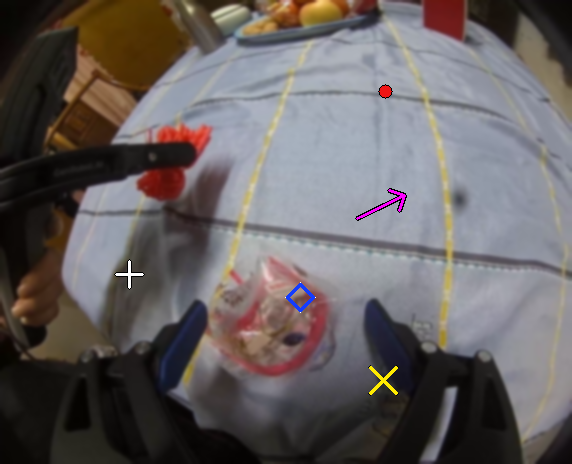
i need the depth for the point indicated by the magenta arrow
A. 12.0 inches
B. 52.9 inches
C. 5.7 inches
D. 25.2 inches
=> C
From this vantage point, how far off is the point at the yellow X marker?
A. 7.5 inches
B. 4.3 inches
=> B
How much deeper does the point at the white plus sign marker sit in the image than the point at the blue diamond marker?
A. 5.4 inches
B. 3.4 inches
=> B
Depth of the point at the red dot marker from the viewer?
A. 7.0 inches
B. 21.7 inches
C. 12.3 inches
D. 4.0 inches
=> A
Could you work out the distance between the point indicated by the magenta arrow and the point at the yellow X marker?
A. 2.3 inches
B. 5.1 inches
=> B
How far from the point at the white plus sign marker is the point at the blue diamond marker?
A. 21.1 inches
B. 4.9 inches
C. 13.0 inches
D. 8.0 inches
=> D
